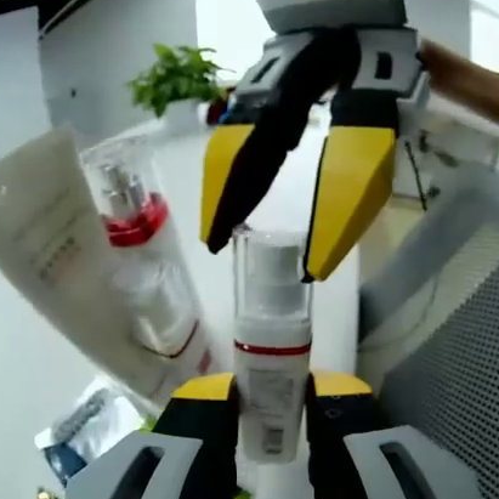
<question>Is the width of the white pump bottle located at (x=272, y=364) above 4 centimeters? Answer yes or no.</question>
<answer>No</answer>
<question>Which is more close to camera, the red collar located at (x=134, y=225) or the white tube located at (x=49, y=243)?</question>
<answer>white tube</answer>
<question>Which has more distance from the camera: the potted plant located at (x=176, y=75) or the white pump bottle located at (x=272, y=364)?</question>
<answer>potted plant</answer>
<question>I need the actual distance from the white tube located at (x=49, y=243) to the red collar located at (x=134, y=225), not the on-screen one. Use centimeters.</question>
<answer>4.8</answer>
